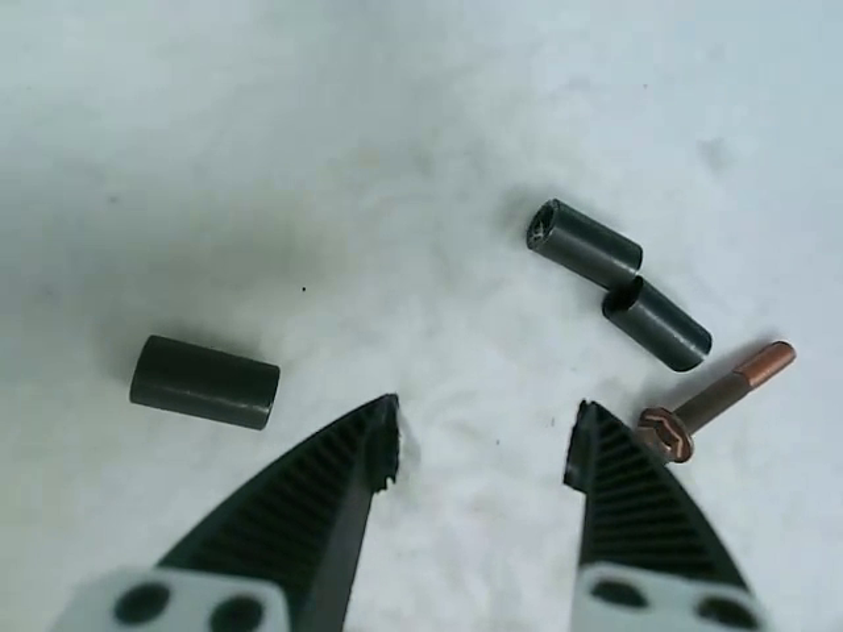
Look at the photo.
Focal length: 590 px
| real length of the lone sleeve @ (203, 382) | 3.3 centimetres |
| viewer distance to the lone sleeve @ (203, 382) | 14.5 centimetres |
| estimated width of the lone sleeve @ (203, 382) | 1.7 centimetres |
